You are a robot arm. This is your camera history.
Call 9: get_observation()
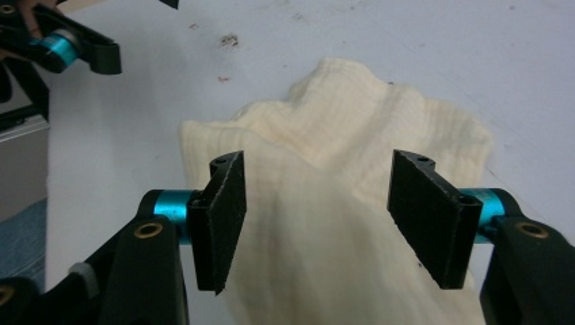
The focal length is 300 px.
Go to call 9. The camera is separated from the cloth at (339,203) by 14 cm.
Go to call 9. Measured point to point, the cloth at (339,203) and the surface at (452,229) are 7 cm apart.
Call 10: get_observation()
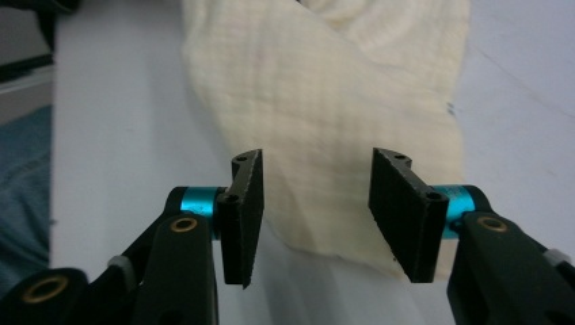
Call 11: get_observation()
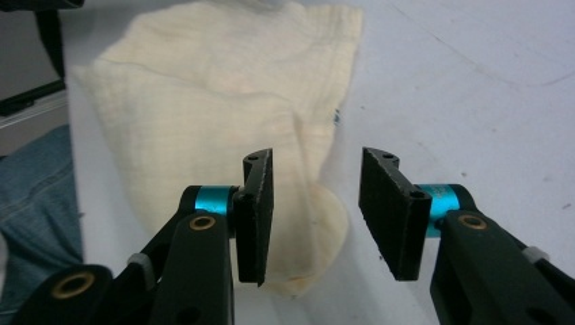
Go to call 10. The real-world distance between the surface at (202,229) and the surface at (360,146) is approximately 10 cm.
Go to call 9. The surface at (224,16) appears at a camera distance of 31 cm.
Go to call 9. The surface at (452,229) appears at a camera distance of 7 cm.
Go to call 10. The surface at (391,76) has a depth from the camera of 17 cm.
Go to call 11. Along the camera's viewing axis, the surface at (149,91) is 19 cm out.
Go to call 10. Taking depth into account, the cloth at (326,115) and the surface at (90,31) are 21 cm apart.
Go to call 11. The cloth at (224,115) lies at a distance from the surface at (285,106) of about 4 cm.
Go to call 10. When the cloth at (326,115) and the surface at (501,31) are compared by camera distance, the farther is the surface at (501,31).
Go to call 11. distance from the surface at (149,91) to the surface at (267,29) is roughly 10 cm
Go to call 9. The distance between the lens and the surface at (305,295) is 13 cm.
